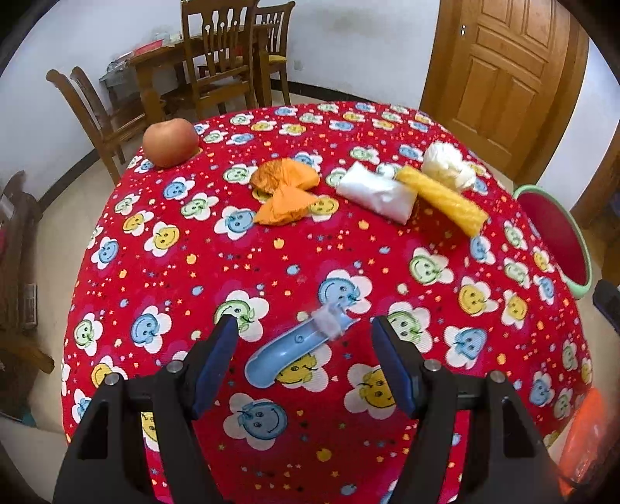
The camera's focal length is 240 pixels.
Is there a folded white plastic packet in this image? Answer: yes
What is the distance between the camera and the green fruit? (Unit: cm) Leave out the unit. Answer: not in this picture
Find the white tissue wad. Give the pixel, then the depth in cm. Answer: (447, 163), 17.7 cm
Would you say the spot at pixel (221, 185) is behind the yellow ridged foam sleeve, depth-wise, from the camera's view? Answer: yes
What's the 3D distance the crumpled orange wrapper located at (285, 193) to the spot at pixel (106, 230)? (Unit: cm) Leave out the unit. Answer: 20.9
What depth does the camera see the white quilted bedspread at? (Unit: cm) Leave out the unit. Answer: not found
